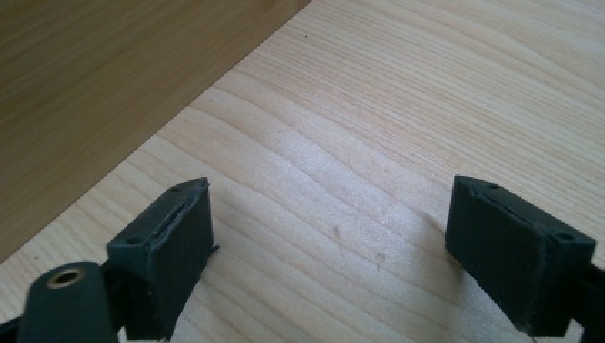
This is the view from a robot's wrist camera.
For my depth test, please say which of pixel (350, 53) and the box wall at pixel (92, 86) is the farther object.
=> pixel (350, 53)
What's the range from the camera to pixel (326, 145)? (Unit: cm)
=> about 12.0 cm
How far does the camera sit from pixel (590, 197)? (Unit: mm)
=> about 109 mm
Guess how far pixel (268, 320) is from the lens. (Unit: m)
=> about 0.090 m
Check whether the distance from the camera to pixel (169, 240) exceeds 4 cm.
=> yes
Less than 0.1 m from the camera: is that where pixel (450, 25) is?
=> no
